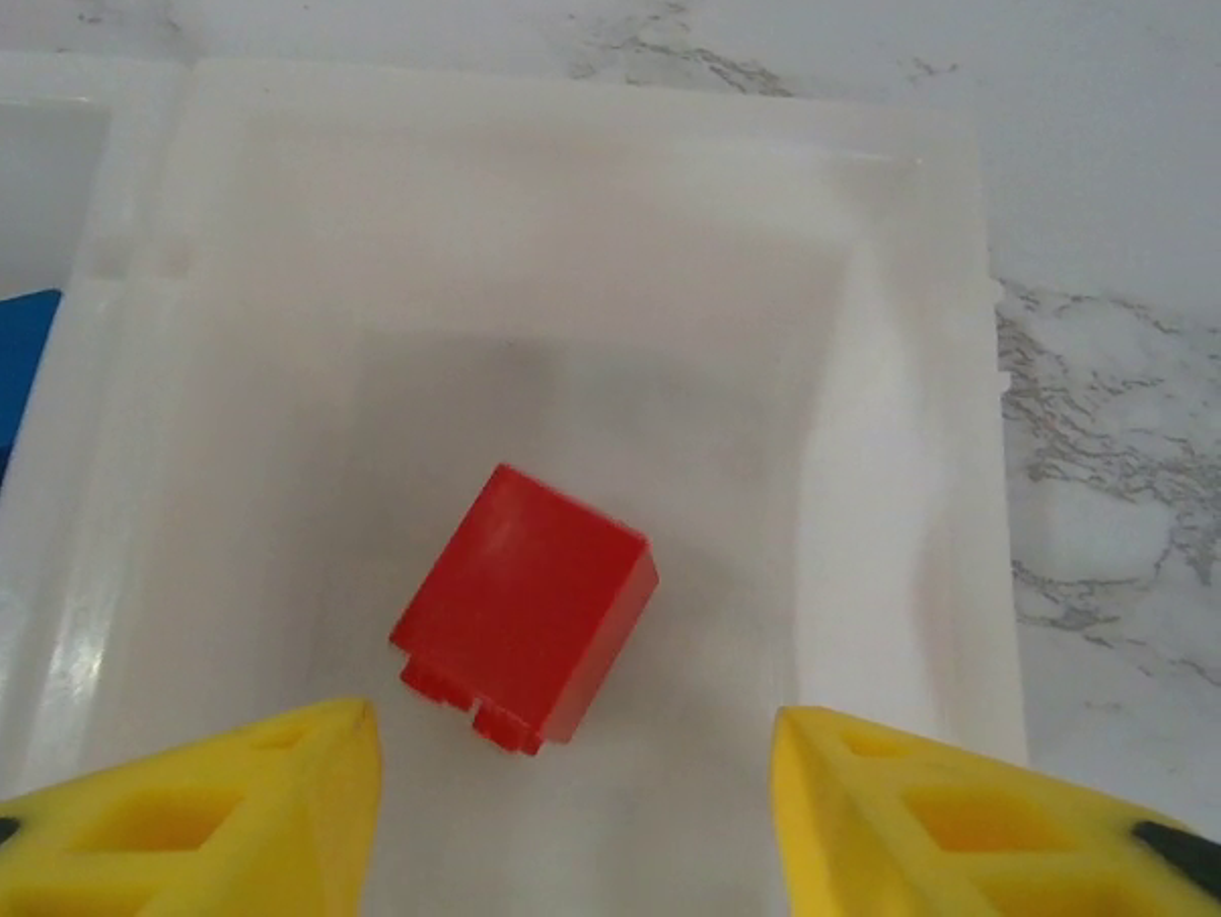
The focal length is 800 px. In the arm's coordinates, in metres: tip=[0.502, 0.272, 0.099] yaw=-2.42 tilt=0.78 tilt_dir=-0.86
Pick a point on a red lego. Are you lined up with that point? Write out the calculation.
Red lego: pixel (516, 627)
Where the gripper would land if it went straight down: (576, 739)
Error right in the picture ≈ -0.010 m
Error up in the picture ≈ 0.018 m
Picture right, in the arm's axes = (cos(yaw), sin(yaw)) = (cos(-2.42), sin(-2.42)) = (-0.751, -0.661)
Picture up, in the arm's axes = (-sin(yaw), cos(yaw)) = (0.661, -0.751)
Move = error right × picture right + error up × picture up = -0.010 × (-0.751, -0.661) + 0.018 × (0.661, -0.751) = (0.019, -0.007) m
Target = tip + move = (0.502, 0.272) + (0.019, -0.007) = (0.521, 0.265) m
Distance to move = √(0.019² + (-0.007)²) = 0.02025 m
Lined up (within 0.02 m)? 0.02025 ≥ 0.02, so no
